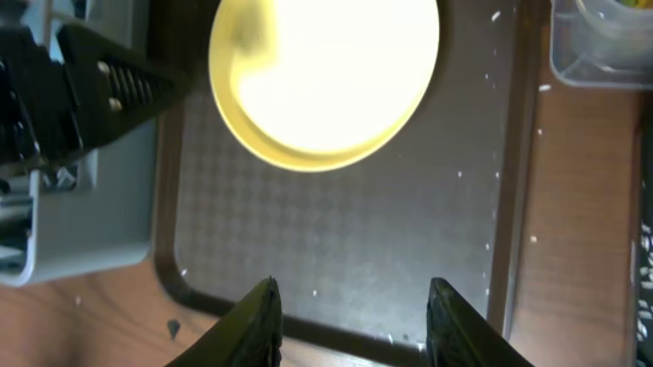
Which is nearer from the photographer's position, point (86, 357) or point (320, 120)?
point (320, 120)

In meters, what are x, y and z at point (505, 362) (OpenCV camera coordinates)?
(0.028, 0.028, 0.060)

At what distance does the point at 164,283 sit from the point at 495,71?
33.0 centimetres

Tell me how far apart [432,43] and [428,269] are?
0.159 m

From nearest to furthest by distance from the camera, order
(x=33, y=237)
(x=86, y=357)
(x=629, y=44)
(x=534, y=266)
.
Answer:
(x=629, y=44) < (x=534, y=266) < (x=33, y=237) < (x=86, y=357)

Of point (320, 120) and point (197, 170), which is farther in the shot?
point (197, 170)

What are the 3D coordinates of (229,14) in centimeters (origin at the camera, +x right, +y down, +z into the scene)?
(-8.0, -13.9, 32.5)

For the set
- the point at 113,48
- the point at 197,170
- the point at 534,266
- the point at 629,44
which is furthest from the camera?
the point at 197,170

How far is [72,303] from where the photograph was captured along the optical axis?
0.437 metres

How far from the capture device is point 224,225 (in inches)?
13.82

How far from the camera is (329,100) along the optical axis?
1.006ft

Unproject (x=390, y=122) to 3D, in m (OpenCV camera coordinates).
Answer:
(0.047, -0.044, 0.287)

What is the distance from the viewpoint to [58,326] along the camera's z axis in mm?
446

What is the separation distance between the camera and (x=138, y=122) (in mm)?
239

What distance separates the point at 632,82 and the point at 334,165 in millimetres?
199

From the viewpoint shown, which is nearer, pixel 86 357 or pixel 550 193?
pixel 550 193

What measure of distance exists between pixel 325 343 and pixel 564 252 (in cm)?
18.3

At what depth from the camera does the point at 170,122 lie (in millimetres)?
370

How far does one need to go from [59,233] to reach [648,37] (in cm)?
38.9

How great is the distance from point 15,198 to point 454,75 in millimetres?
358

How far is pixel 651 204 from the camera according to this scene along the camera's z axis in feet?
0.730

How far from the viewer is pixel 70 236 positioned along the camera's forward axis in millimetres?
322

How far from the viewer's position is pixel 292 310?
0.326 m
